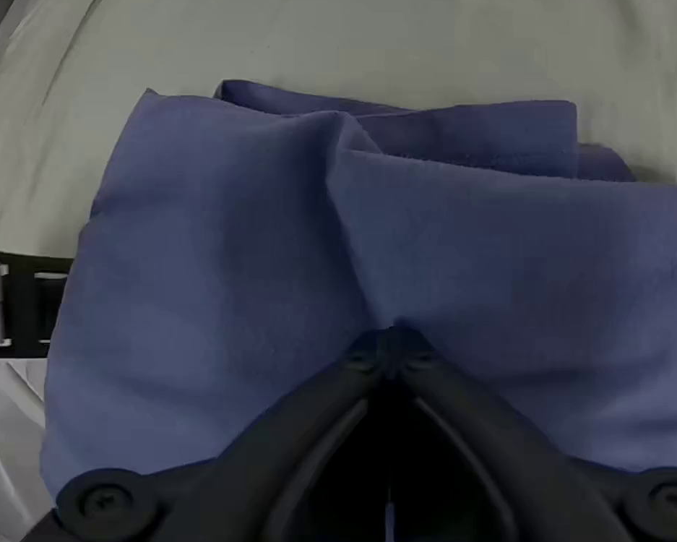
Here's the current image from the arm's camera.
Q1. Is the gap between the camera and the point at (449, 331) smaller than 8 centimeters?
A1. no

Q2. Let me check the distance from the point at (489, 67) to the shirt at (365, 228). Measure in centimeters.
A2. about 8.0 centimeters

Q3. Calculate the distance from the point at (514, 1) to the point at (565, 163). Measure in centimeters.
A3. about 7.7 centimeters

